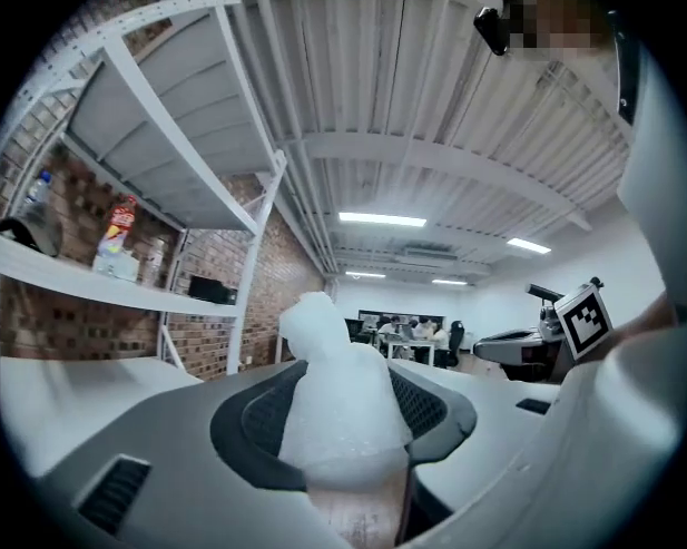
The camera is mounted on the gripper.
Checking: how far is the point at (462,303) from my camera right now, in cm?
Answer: 539.7 centimeters
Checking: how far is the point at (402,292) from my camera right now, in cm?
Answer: 569.9 centimeters
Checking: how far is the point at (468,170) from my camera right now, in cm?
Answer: 152.1 centimeters
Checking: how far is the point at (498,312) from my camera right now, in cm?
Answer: 416.3 centimeters
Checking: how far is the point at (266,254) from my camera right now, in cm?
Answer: 215.1 centimeters
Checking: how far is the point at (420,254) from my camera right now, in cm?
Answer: 421.3 centimeters
